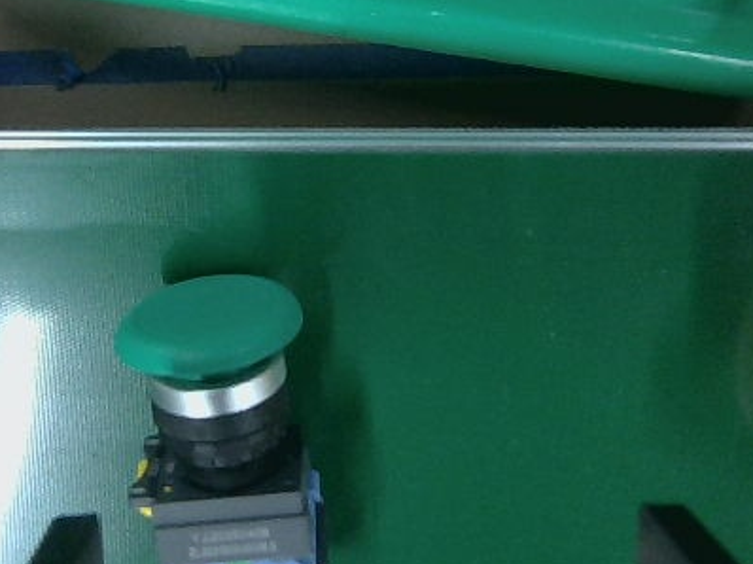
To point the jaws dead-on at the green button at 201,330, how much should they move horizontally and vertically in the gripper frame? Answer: left 32 mm, up 31 mm
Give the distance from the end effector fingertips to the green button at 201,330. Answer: 50 mm
